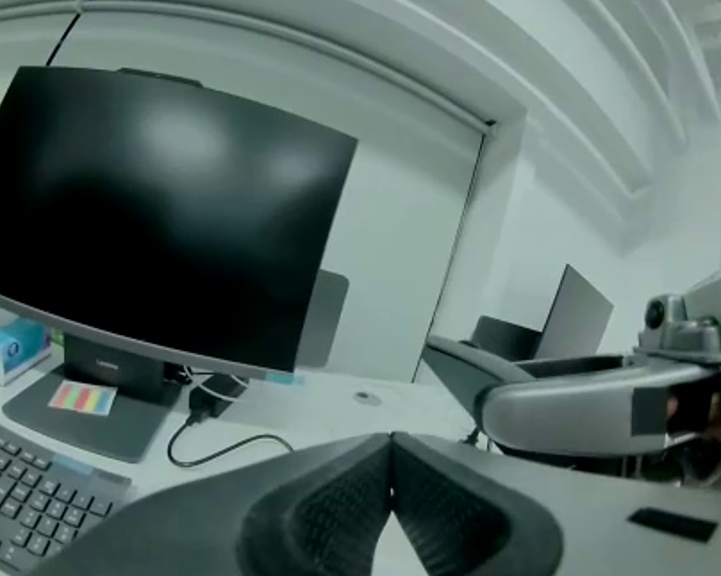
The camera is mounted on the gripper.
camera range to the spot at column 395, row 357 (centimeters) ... 101.6
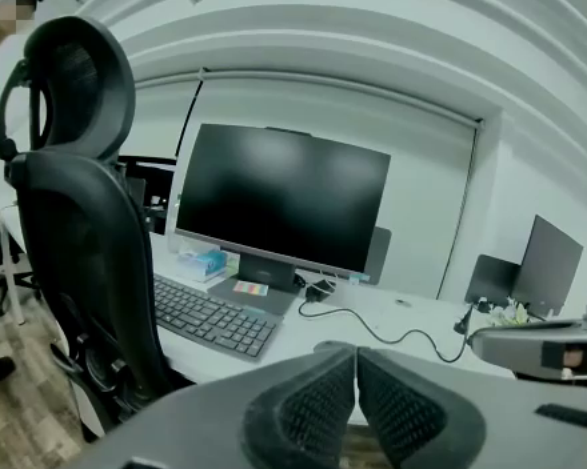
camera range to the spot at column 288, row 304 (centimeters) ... 51.4
